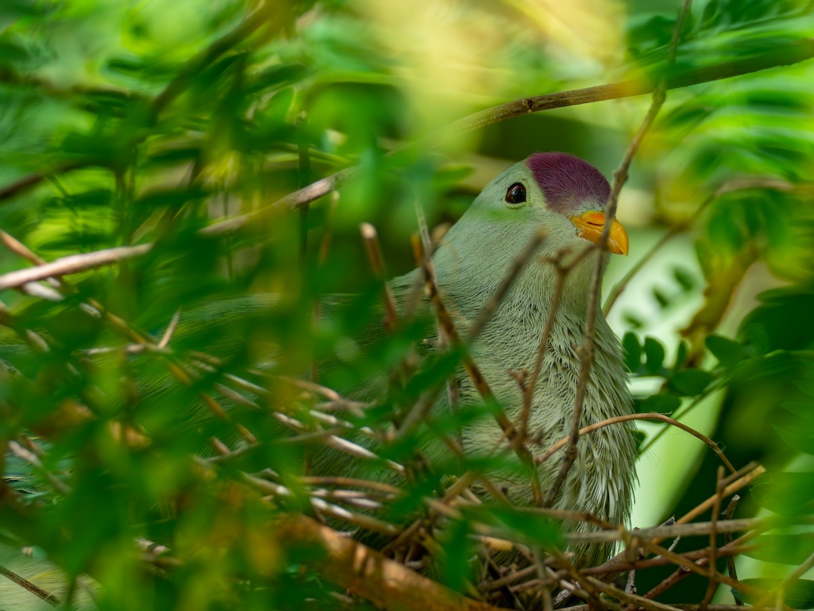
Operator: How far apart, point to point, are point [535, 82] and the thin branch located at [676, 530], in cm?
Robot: 21.5cm
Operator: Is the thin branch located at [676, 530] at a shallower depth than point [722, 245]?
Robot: yep
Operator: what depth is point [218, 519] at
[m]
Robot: 0.318m
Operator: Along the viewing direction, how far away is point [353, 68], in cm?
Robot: 45.6cm
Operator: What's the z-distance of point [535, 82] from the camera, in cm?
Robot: 48.5cm
